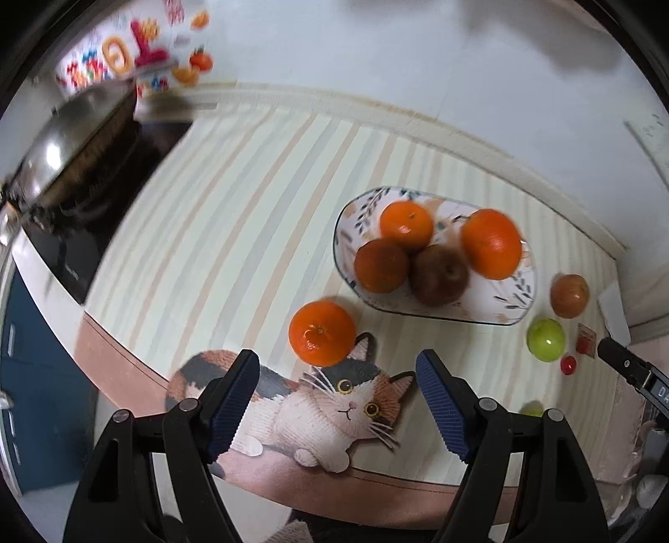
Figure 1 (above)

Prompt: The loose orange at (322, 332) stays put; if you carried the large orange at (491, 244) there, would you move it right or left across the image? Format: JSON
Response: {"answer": "left"}

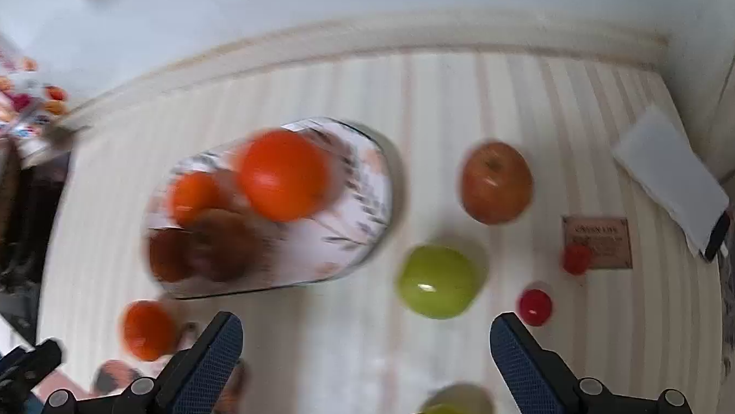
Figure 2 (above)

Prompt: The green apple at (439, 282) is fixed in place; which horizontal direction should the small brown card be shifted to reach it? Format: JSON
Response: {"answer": "left"}

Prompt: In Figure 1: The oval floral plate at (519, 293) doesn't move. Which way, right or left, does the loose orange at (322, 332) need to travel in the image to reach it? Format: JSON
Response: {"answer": "right"}

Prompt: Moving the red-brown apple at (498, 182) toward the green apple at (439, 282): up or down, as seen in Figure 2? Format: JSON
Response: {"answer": "down"}

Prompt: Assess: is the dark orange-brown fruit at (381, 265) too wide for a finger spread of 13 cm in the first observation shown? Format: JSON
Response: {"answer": false}

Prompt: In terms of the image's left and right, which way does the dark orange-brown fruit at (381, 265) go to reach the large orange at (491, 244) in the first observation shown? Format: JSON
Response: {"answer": "right"}

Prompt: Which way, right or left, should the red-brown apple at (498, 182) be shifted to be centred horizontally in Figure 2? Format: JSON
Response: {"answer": "left"}

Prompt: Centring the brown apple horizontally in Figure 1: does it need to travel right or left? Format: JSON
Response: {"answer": "left"}

